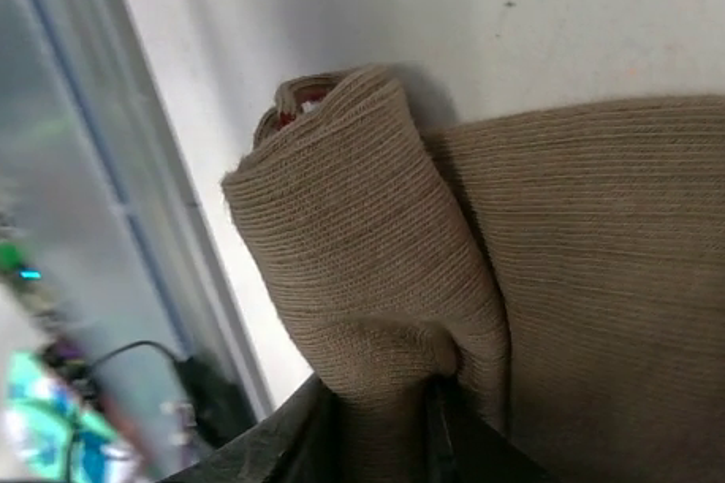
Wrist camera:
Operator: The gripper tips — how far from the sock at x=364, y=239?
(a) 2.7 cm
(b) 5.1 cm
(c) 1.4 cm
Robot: b
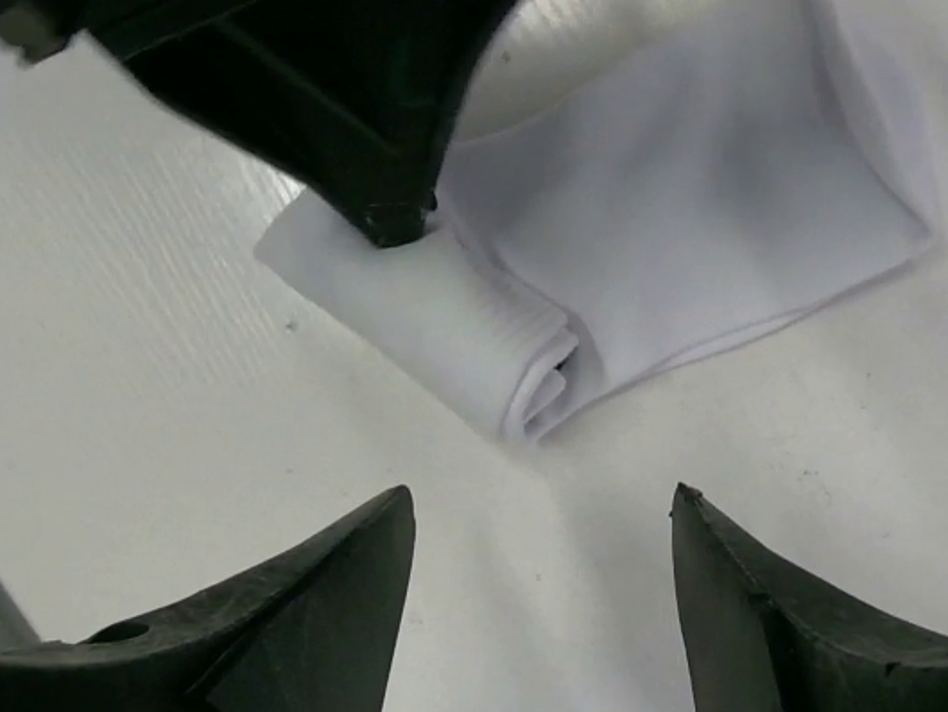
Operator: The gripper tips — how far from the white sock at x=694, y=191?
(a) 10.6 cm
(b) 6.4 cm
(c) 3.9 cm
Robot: a
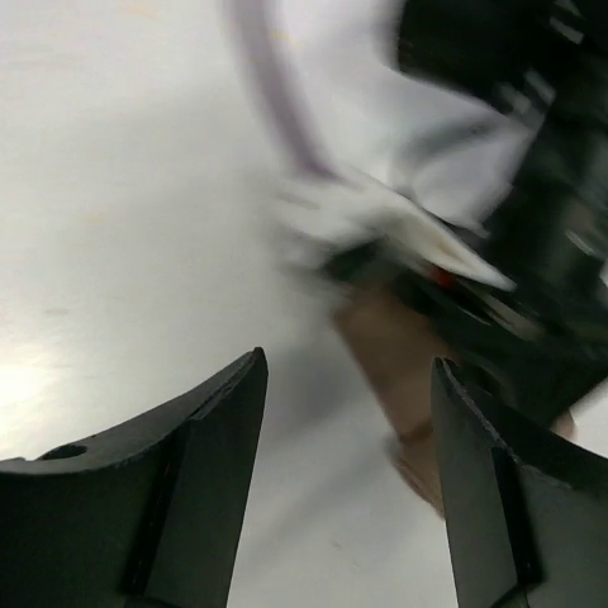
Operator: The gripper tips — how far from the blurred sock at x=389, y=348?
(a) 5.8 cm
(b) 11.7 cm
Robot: b
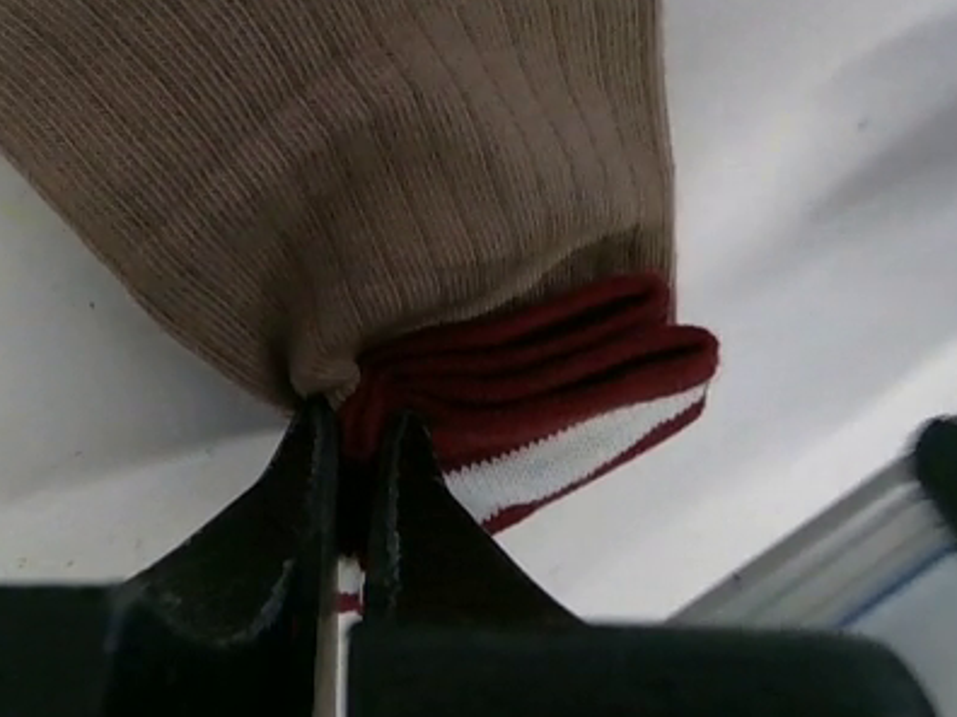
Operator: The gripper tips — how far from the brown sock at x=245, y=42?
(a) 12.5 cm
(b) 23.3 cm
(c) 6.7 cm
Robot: c
